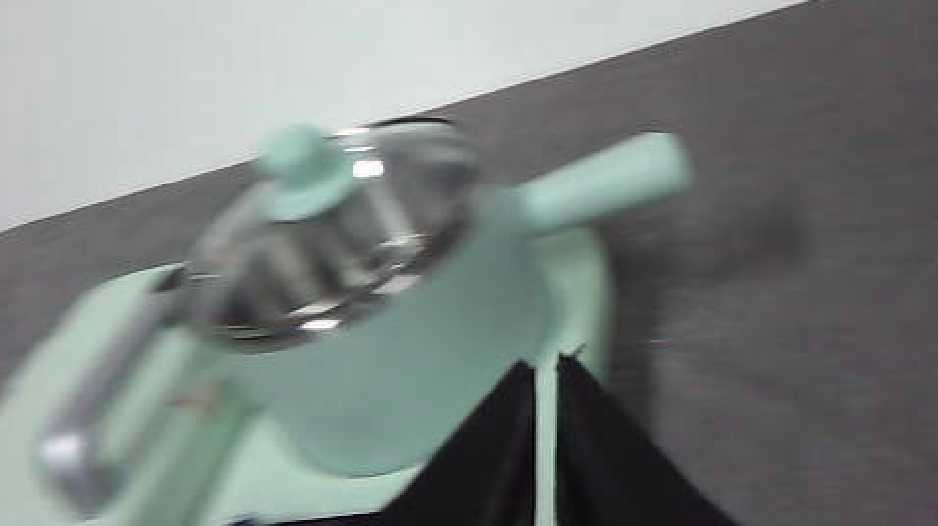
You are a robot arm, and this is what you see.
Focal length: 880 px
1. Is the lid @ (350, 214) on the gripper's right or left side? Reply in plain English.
Relative to the end effector, the lid @ (350, 214) falls on the left.
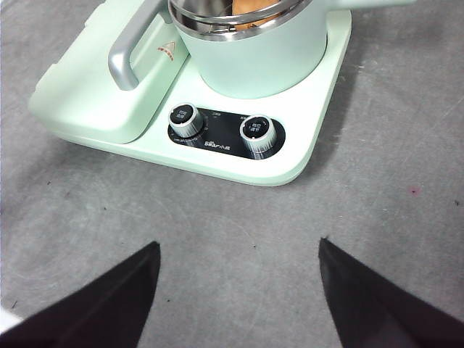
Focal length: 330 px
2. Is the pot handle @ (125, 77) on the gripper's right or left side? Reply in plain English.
Relative to the end effector, the pot handle @ (125, 77) falls on the left.
